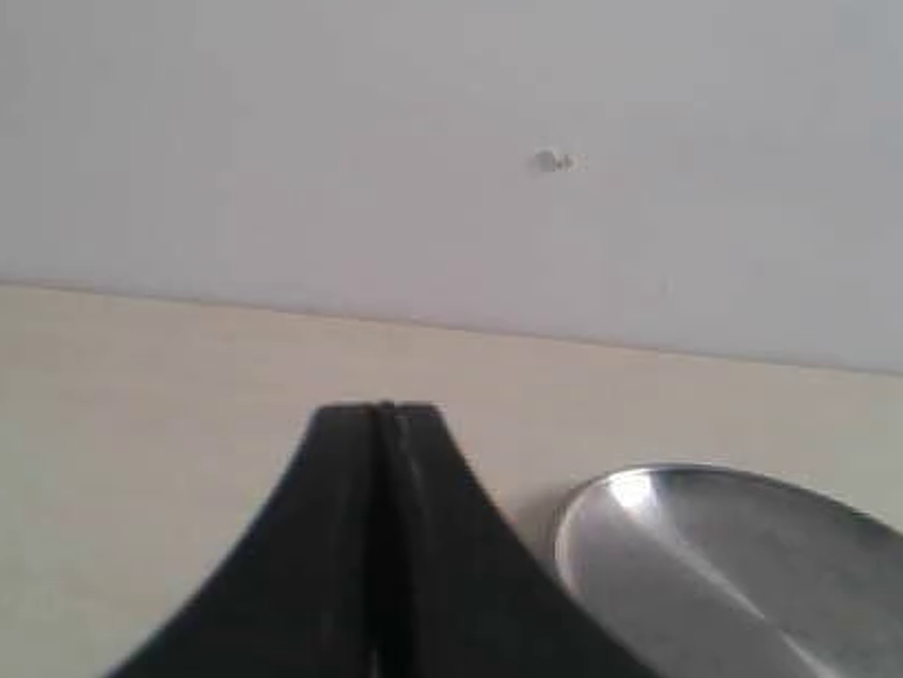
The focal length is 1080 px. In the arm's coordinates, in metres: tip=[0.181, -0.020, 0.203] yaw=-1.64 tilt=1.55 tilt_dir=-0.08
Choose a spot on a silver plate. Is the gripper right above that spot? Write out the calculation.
Silver plate: pixel (776, 604)
Where the gripper would land: below the picture
Gap right in the picture ~ 0.209 m
Gap up in the picture ~ 0.280 m
Picture right, in the arm's axes = (cos(yaw), sin(yaw)) = (cos(-1.64), sin(-1.64)) = (-0.069, -0.998)
Picture up, in the arm's axes = (-sin(yaw), cos(yaw)) = (0.998, -0.069)
Move = gap right * picture right + gap up * picture up = 0.209 * (-0.069, -0.998) + 0.280 * (0.998, -0.069) = (0.265, -0.228) m
Goal = tip + move = (0.181, -0.020) + (0.265, -0.228) = (0.446, -0.248) m
Distance to move = sqrt(0.265**2 + (-0.228)**2) = 0.350 m
Lined up (within 0.02 m)? 0.350 >= 0.02, so no
